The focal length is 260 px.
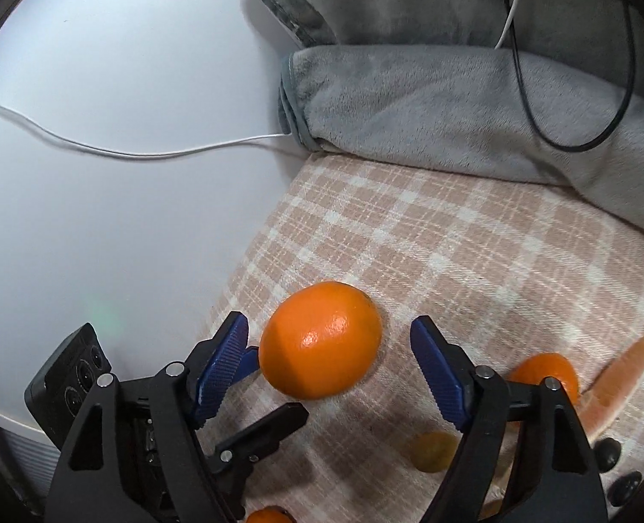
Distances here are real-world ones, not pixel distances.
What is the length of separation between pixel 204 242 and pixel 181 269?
3.5cm

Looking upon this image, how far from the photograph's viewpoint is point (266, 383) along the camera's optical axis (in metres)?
0.164

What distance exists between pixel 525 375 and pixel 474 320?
40mm

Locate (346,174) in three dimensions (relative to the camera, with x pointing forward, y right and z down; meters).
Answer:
(0.200, 0.019, -0.069)

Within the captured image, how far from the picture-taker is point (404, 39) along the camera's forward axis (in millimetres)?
130

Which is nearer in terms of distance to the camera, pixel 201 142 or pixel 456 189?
pixel 456 189

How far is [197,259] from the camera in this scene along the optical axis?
0.770 feet

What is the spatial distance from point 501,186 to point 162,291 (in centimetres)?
28.6

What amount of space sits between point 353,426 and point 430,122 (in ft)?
0.638

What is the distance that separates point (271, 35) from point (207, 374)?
0.273m

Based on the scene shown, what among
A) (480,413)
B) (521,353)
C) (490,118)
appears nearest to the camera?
(480,413)

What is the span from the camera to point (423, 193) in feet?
0.508

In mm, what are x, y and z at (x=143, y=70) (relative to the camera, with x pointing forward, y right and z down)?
(129, -143, -148)

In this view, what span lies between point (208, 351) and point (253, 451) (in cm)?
4.8

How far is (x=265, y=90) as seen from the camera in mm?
207

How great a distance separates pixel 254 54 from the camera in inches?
7.12

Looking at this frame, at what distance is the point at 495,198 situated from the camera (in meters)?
0.126

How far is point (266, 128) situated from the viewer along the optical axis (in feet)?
0.751

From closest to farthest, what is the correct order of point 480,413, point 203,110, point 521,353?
point 480,413 → point 521,353 → point 203,110

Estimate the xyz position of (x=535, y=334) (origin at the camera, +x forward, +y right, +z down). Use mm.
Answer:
(91, 101, 37)

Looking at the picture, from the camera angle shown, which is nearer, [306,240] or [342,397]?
[342,397]

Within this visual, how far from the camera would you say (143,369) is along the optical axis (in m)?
0.224

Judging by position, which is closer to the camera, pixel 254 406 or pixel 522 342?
pixel 522 342
